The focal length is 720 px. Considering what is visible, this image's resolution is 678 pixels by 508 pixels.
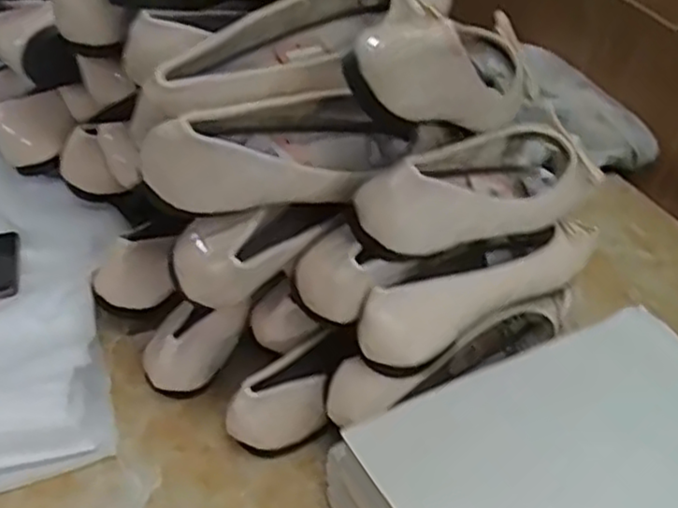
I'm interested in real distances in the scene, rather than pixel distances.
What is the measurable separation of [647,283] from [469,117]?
35.3 centimetres

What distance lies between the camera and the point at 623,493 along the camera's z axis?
46.5cm

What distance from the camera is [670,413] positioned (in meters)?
0.474

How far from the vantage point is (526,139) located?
53.8cm

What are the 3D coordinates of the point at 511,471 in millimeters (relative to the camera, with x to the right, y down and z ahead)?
(112, 141, 465)

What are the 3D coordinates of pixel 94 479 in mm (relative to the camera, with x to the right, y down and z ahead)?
(-163, 151, 480)

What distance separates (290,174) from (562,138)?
8.95 inches

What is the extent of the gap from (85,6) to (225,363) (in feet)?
0.919

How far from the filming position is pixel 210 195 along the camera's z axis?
403 millimetres

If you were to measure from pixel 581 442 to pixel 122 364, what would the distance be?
1.116 feet

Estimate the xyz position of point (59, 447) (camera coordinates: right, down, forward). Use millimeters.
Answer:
(-187, 130, 478)

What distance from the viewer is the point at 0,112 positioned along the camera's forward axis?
1.992 feet

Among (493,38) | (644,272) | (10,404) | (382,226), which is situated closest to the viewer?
(382,226)

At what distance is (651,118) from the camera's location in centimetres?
85.2

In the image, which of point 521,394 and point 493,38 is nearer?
point 521,394

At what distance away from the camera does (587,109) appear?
2.890 ft

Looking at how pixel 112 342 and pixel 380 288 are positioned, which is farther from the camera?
pixel 112 342

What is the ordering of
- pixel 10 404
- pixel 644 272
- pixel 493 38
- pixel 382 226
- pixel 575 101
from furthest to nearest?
pixel 575 101 → pixel 644 272 → pixel 493 38 → pixel 10 404 → pixel 382 226

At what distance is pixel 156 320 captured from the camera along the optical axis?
564mm

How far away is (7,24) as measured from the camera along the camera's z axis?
0.560 m

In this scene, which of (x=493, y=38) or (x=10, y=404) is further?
(x=493, y=38)

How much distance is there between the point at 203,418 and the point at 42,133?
11.63 inches

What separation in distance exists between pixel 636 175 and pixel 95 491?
704 mm
